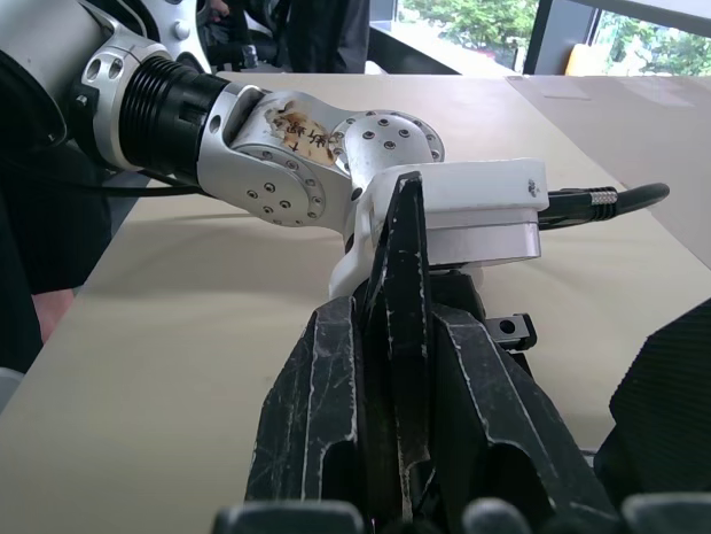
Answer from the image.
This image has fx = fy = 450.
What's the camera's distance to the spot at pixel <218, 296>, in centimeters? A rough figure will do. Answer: ~25 cm
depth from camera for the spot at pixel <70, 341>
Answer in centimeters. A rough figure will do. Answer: ~21 cm
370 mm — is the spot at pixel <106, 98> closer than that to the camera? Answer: yes
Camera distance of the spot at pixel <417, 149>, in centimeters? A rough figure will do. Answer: ~20 cm
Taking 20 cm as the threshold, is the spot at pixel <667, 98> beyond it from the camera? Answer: yes
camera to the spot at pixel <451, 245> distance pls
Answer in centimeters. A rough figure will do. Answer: ~12 cm
